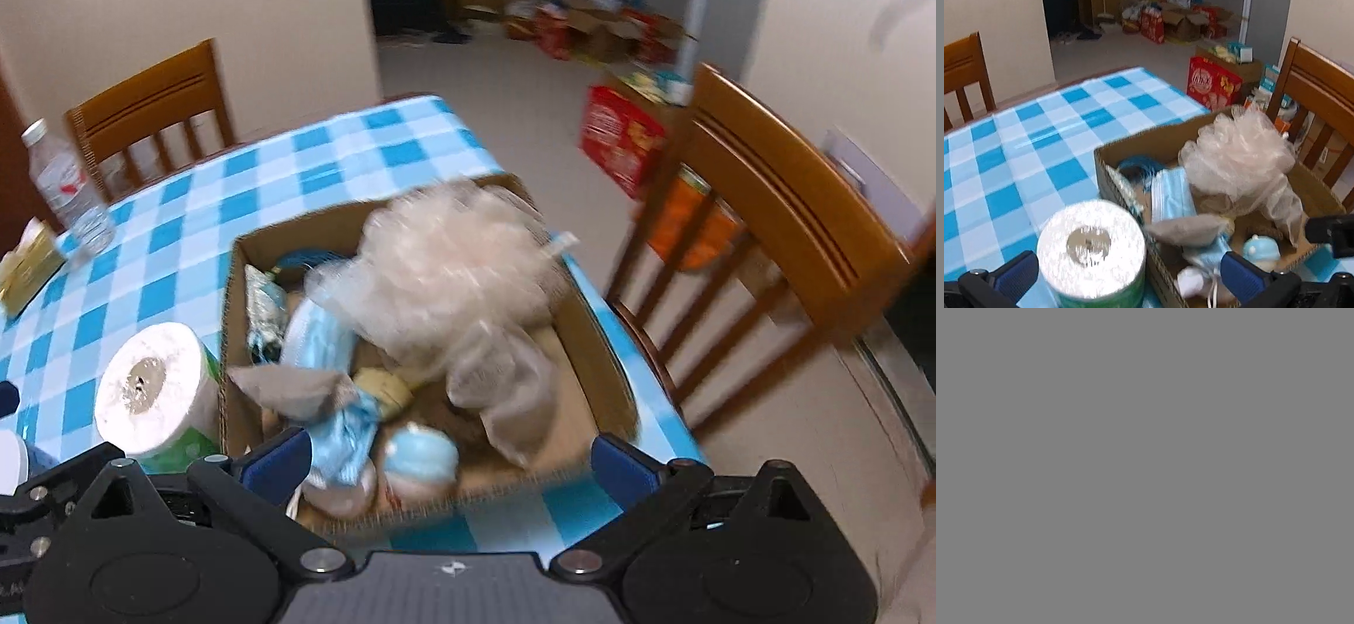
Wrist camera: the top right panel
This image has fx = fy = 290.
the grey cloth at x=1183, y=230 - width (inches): 1.3
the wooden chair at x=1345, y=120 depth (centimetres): 53.4
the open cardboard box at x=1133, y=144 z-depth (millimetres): 387
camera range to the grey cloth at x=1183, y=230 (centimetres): 27.8
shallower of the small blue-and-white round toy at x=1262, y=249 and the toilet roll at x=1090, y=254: toilet roll
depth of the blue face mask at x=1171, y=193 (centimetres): 35.5
